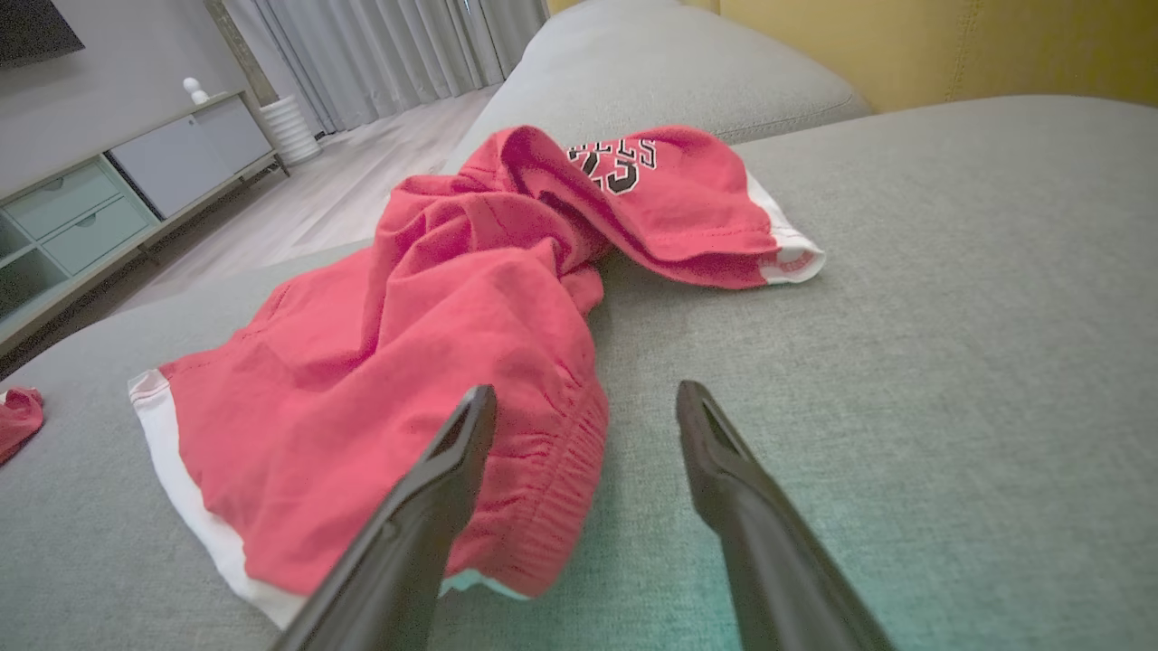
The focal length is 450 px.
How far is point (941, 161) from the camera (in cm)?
24.4
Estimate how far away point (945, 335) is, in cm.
15.4
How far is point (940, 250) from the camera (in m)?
0.186
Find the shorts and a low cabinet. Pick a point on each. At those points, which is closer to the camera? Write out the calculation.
Shorts: pixel (407, 362), depth ≈ 12.8 cm
Low cabinet: pixel (109, 199), depth ≈ 166.7 cm
Comparison: 12.8 < 166.7
Closer: shorts
